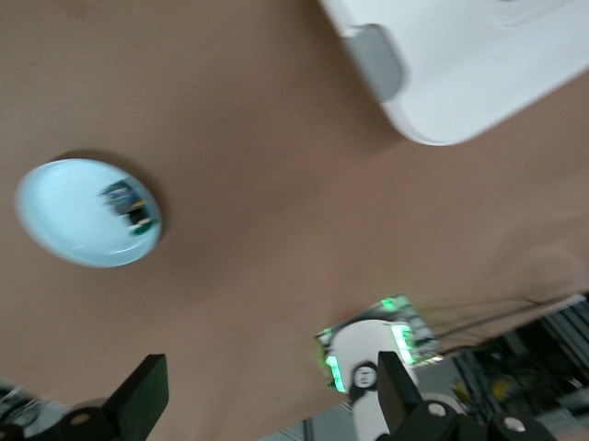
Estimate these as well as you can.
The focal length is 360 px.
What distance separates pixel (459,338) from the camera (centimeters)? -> 75.6
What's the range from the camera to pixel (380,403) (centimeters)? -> 14.6
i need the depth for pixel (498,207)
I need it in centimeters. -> 57.6
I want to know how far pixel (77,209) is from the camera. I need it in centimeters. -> 52.8
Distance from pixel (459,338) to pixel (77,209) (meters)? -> 0.759
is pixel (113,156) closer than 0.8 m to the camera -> yes
